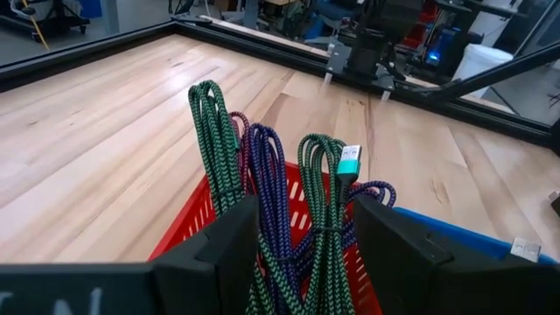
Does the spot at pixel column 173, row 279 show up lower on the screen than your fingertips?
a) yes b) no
a) yes

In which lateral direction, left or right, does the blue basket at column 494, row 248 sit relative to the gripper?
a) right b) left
a) right

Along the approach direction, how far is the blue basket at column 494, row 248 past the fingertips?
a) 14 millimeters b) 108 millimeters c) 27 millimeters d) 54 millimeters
d) 54 millimeters

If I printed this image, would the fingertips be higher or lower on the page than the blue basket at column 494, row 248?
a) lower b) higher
b) higher

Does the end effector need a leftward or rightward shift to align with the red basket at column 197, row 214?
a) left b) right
a) left

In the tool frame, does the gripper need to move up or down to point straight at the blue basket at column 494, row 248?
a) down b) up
a) down

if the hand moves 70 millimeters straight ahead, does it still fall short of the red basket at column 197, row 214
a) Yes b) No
b) No

